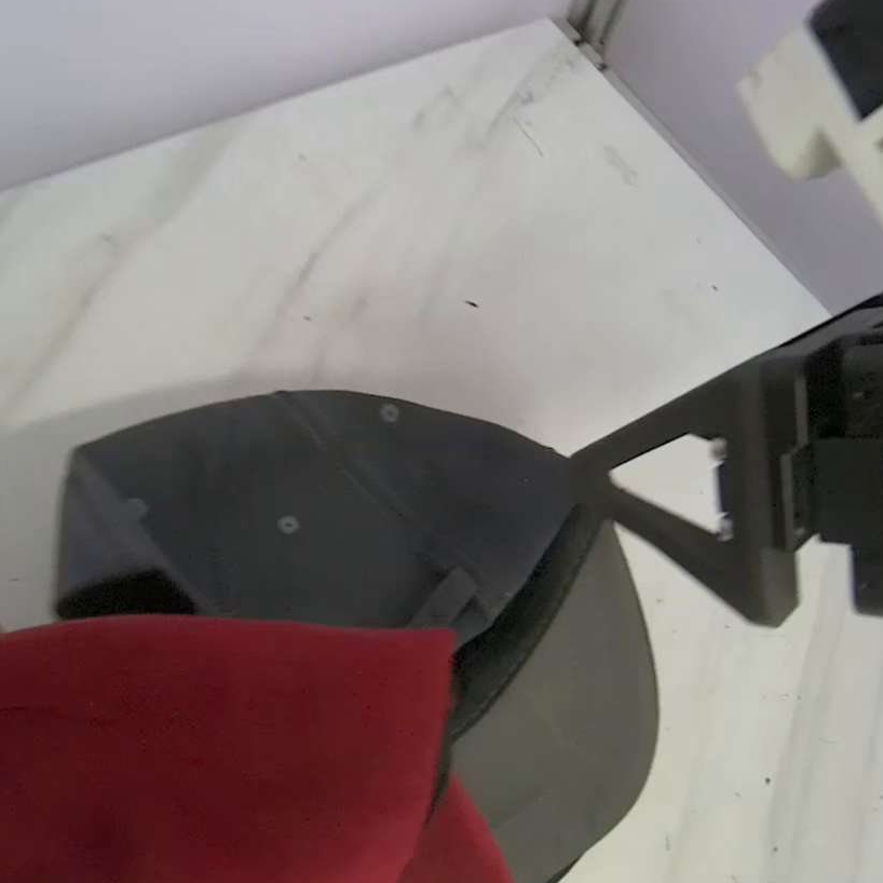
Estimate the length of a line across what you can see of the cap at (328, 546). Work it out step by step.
Physical size: about 24.4 cm
Opposite edges: (131, 427), (654, 743)
Size in pixels = sqrt((654 - 131)^2 + (743 - 427)^2) = 611 px
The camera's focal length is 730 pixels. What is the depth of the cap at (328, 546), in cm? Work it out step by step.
Distance from the camera = focal length * physical size / size in pixels = 730 * 24.4 / 611 = 29.2 cm
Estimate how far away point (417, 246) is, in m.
0.440
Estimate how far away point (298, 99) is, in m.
0.469
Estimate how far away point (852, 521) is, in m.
0.180
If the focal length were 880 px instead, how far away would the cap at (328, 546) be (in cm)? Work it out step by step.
Distance from the camera = focal length * physical size / size in pixels = 880 * 24.4 / 611 = 35.1 cm
